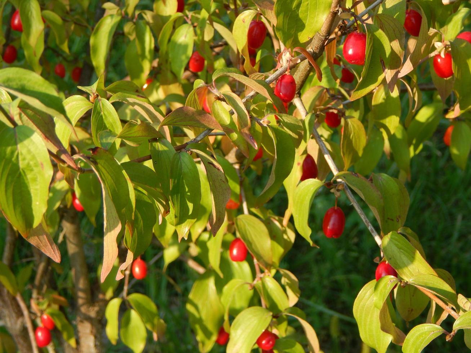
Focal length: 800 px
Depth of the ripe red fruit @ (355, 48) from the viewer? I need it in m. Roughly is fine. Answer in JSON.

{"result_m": 0.40}

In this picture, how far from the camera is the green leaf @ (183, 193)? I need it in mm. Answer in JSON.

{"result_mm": 366}

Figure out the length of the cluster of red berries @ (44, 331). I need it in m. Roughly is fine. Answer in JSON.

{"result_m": 0.03}

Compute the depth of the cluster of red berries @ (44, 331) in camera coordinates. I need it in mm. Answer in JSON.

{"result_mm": 654}

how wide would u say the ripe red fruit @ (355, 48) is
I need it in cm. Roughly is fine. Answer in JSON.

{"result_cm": 1}

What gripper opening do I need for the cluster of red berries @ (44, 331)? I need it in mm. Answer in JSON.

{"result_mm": 12}

